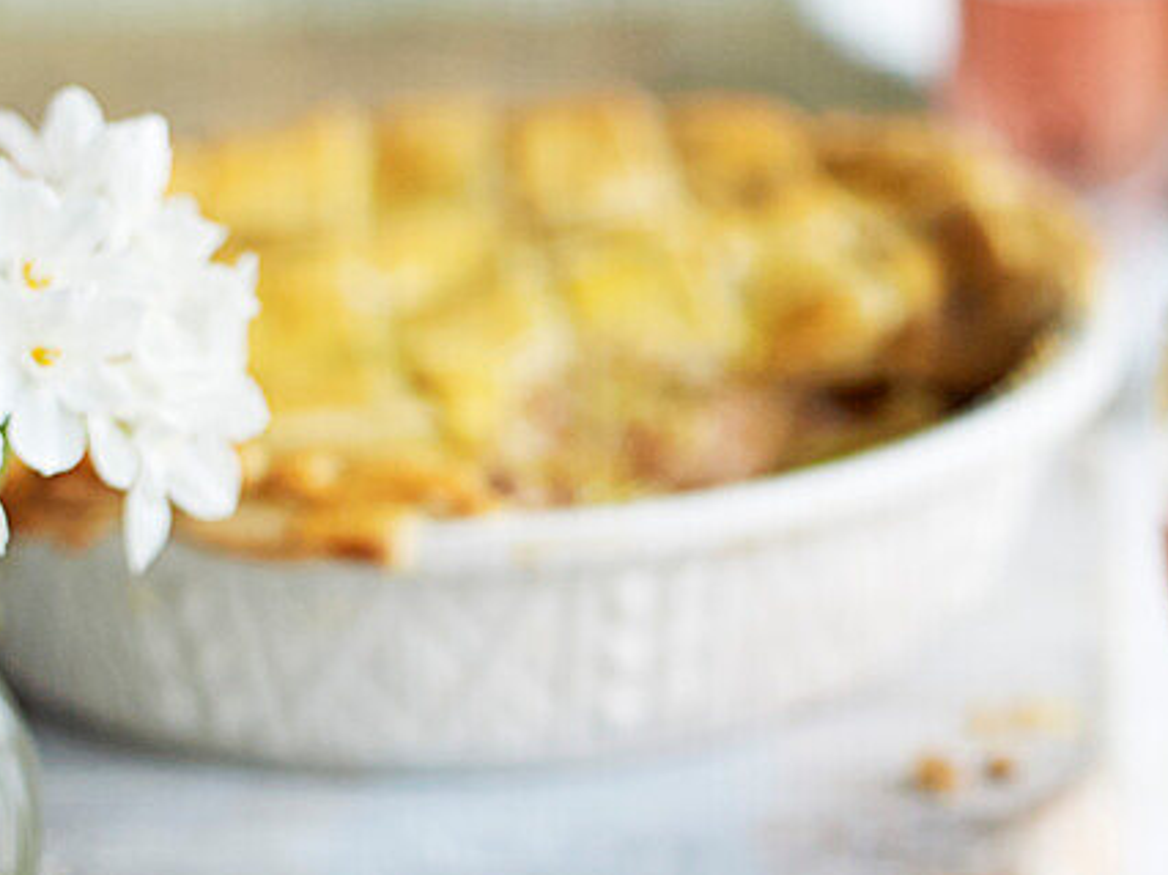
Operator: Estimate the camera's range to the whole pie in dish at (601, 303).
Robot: About 985 mm from the camera.
